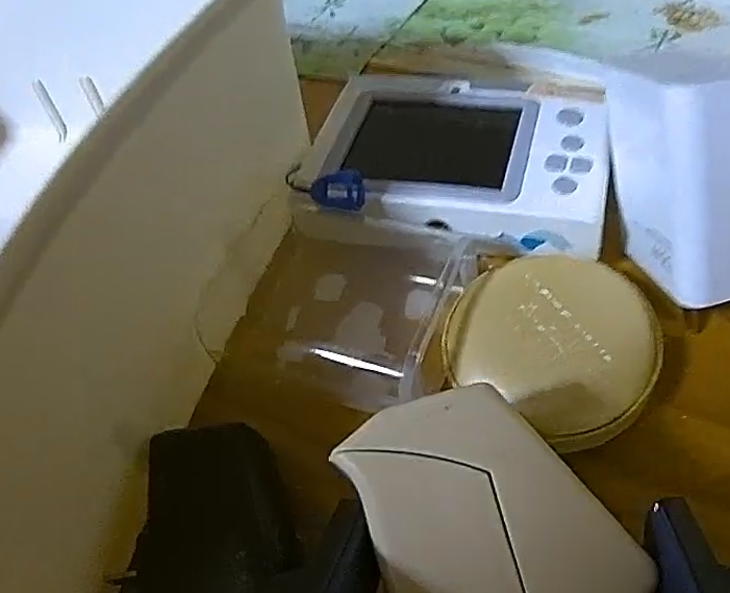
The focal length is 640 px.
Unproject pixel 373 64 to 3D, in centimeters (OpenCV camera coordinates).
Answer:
(0.0, -9.9, 26.4)

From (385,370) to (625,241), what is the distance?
3.05 inches

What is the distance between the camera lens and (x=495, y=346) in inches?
6.09

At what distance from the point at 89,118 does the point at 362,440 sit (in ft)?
0.76

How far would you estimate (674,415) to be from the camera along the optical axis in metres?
0.15

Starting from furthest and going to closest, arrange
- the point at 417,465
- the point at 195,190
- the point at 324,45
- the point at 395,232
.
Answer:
the point at 324,45 → the point at 395,232 → the point at 195,190 → the point at 417,465

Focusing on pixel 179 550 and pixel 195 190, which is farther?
pixel 195 190

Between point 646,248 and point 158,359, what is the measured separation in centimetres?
13.1

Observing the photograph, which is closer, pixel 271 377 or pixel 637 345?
pixel 637 345

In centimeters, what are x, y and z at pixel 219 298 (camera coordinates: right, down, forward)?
(-4.2, 0.0, 18.1)

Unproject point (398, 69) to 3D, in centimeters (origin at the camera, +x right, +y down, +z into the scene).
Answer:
(1.1, -9.5, 25.7)

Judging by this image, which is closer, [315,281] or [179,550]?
[179,550]

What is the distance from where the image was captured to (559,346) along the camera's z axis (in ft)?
0.49

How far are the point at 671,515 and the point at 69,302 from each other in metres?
0.12

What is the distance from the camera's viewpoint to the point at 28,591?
12.1 centimetres

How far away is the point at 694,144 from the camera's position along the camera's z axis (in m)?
0.12

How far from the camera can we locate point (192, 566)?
13.4 cm

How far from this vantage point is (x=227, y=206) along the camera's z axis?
17.4 cm

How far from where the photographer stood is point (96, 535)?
14.4 cm

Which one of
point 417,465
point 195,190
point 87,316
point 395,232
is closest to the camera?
point 417,465

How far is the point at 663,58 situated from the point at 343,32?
17.7 cm

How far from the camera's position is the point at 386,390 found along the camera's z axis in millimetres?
172

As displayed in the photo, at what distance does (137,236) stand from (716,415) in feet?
0.50
